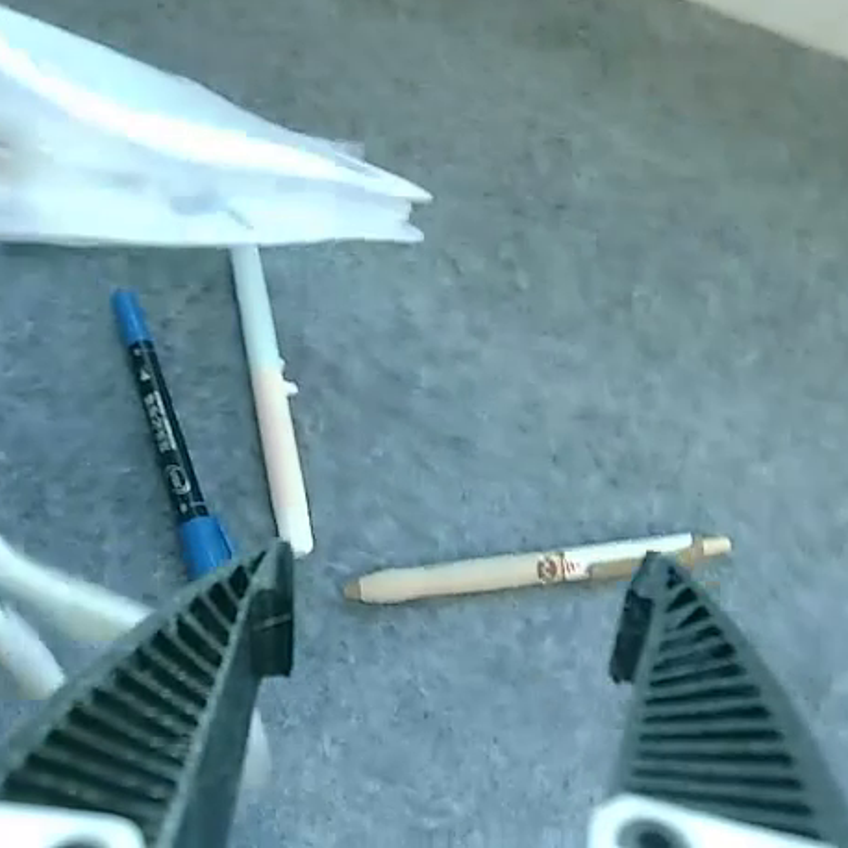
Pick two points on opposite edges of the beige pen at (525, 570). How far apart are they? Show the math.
Real size ~ 14.5 cm
Opposite edges: (344, 593), (730, 546)
Size in the image = sqrt((730 - 344)**2 + (593 - 546)**2) = 389 px
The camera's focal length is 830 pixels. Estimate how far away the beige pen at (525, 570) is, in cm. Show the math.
Distance from the camera = focal length * real size / size in the image = 830 * 14.5 / 389 = 30.9 cm
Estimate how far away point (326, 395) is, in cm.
32.3
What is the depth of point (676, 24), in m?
0.430
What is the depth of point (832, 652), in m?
0.305
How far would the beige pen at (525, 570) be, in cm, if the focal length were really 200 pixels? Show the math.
Distance from the camera = focal length * real size / size in the image = 200 * 14.5 / 389 = 7.5 cm
